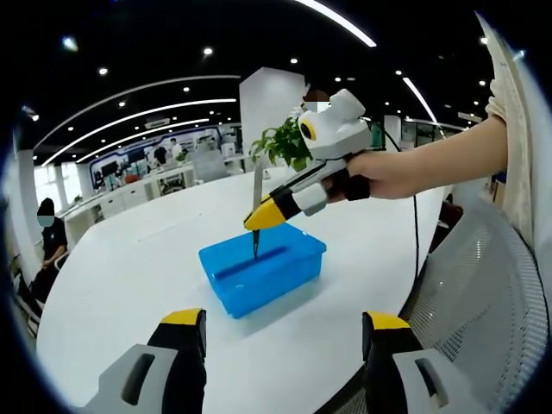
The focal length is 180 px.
- Is point 242,106 more distant from the camera than 200 cm? Answer yes or no.
- yes
- How far off is point 283,331 from whoever took this picture? A rough figure will do.
- 19 cm
- Less than 30 cm from the camera: is that where the tweezers at 256,203 is? Answer yes or no.
- yes
- Could you figure out which of point 184,338 and point 355,114 is farther away?
- point 355,114
